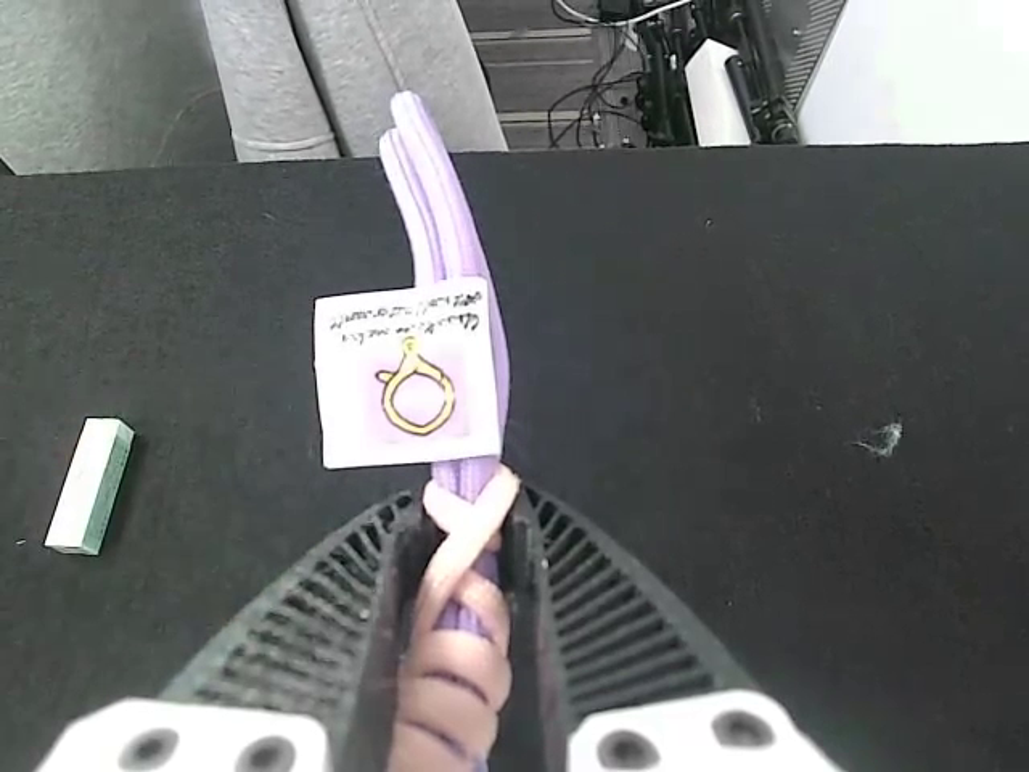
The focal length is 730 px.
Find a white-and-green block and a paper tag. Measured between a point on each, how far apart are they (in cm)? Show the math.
White-and-green block: at (89, 483), depth ≈ 33.3 cm
Paper tag: at (405, 369), depth ≈ 13.1 cm
Difference in the image plane ≈ 17.9 cm
Depth difference = 33.3 − 13.1 = 20.2 cm
Total distance = √(difference in the image plane² + depth difference²) = √(17.9² + 20.2²) = 27.0 cm
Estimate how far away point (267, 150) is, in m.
0.49
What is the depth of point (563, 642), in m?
0.10
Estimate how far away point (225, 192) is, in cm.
41.0
